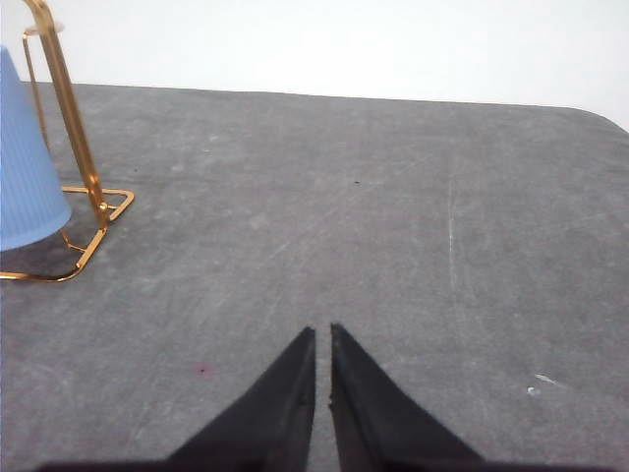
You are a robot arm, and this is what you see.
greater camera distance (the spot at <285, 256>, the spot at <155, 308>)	spot at <285, 256>
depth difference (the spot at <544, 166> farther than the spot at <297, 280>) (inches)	7.2
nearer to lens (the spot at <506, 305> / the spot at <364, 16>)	spot at <506, 305>
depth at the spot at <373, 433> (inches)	2.9
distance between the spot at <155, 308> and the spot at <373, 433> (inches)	9.7
